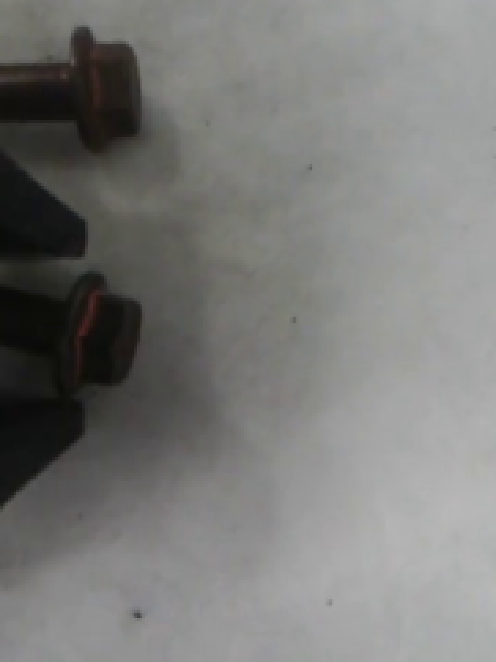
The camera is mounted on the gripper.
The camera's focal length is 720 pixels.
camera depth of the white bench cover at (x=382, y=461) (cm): 12.5
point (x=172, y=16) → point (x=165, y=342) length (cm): 6.2
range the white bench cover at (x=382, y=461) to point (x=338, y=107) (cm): 6.5
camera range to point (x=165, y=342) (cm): 12.6
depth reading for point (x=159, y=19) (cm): 13.5
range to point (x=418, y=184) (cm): 13.4
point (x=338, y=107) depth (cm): 13.5
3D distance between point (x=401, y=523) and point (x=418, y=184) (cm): 6.1
